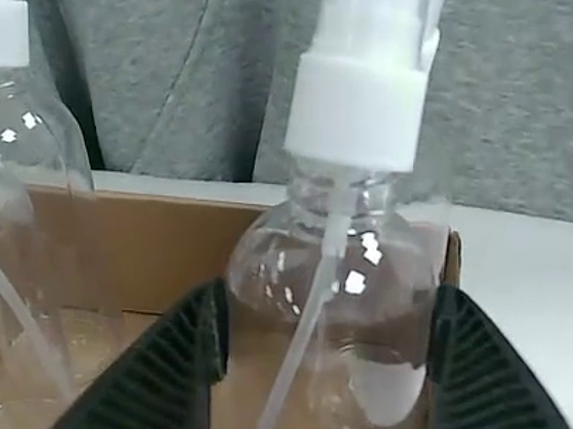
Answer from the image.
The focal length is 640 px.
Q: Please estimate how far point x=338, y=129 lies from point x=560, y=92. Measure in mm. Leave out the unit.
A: 189
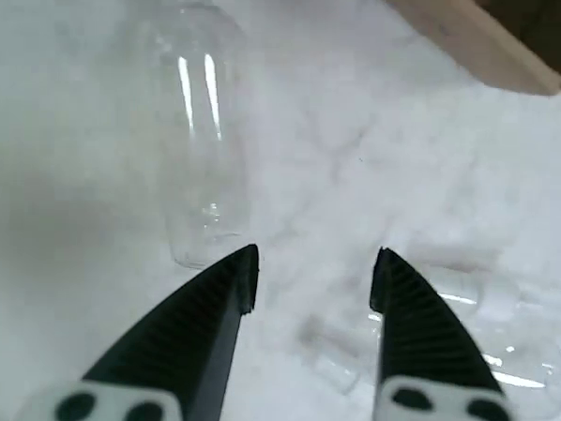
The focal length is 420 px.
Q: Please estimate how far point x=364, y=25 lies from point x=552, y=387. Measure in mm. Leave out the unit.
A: 211
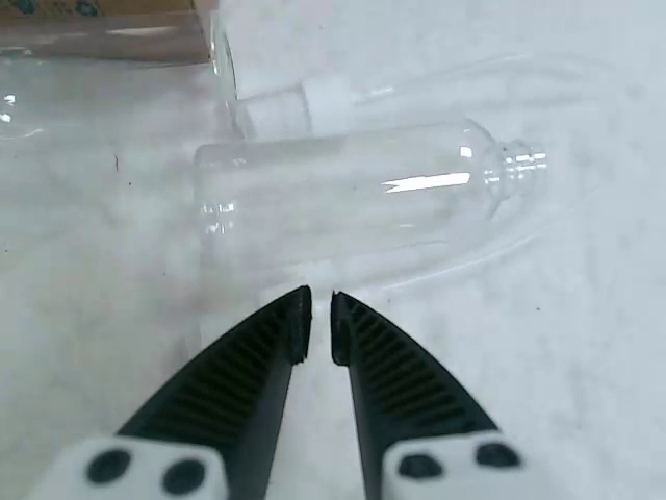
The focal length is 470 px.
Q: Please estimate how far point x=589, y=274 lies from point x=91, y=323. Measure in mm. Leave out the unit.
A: 181
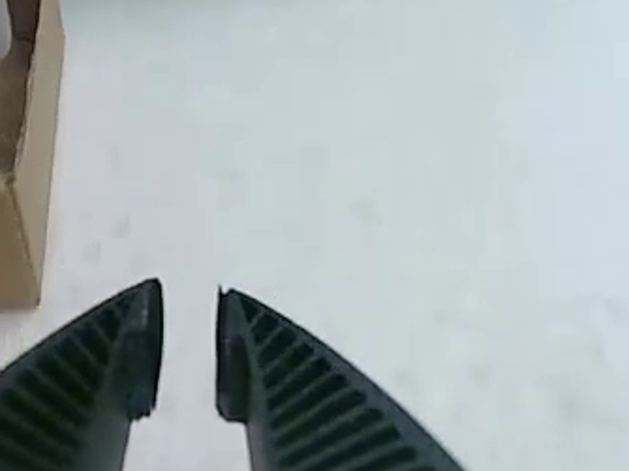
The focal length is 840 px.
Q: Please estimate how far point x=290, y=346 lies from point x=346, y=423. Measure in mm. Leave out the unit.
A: 23
